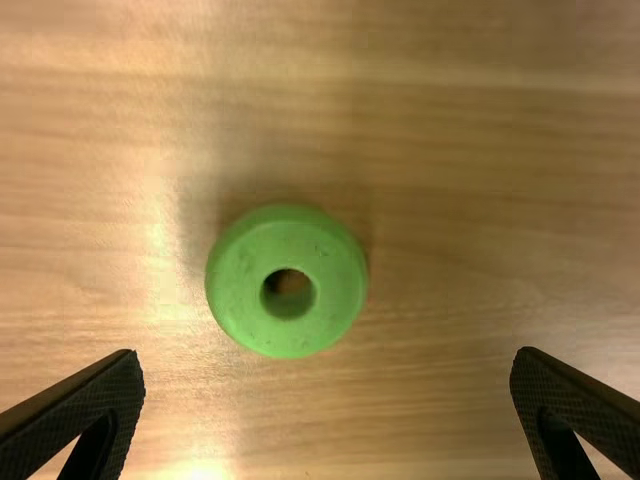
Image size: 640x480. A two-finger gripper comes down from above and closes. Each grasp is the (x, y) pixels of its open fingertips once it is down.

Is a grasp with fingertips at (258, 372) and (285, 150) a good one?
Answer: Yes

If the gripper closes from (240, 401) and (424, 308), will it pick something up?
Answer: No

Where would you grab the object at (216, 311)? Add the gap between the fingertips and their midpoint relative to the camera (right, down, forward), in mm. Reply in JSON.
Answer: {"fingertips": [[177, 267], [391, 272]], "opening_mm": 75, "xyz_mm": [-13, 11, 138]}

